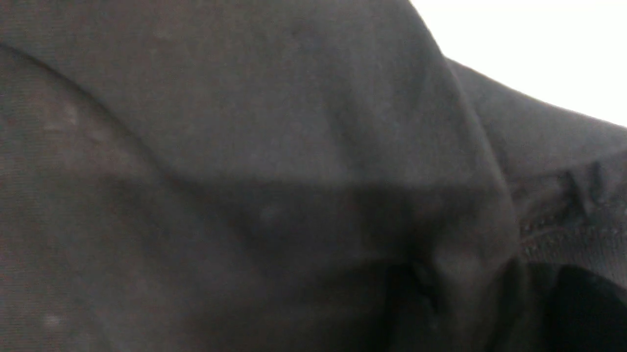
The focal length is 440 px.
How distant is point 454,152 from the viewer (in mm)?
112

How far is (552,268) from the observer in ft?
0.358

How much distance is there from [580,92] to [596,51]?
0.48 inches

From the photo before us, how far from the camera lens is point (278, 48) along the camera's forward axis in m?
0.116

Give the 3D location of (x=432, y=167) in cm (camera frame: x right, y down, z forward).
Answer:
(2.8, -0.4, 11.2)

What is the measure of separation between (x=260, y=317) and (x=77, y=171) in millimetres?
63

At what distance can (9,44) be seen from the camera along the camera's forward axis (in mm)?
119

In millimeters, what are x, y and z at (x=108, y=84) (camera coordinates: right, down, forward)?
(-57, -27, 119)

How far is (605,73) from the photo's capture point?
12.2cm

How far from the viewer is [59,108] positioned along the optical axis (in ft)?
0.394

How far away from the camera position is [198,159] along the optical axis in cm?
11.7

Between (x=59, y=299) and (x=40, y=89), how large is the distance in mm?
57

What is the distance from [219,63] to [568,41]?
9.5cm

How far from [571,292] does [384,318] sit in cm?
4.5

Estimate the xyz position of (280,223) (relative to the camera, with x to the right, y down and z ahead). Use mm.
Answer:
(-11, 10, 117)

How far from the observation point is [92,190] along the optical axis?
0.120 metres

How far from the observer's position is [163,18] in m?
0.116

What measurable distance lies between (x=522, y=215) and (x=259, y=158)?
2.69 inches
